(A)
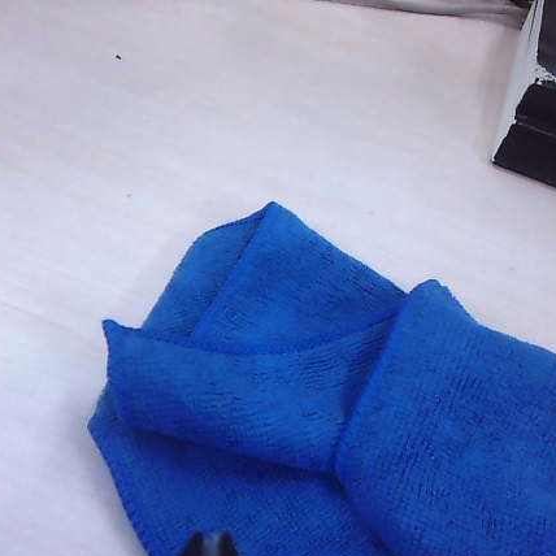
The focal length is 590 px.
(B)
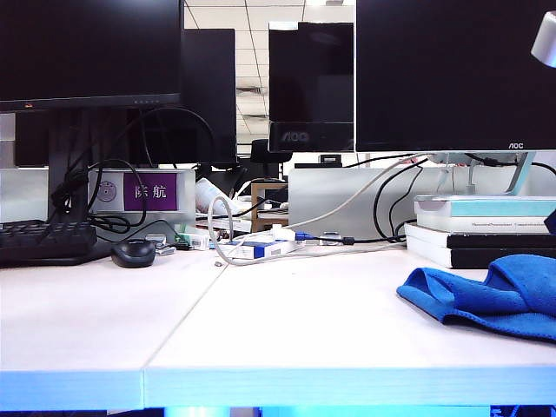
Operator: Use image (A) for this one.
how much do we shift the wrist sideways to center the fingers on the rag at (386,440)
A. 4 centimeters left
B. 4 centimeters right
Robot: B.
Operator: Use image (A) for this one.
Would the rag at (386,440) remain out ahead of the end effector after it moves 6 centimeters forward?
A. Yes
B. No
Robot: A.
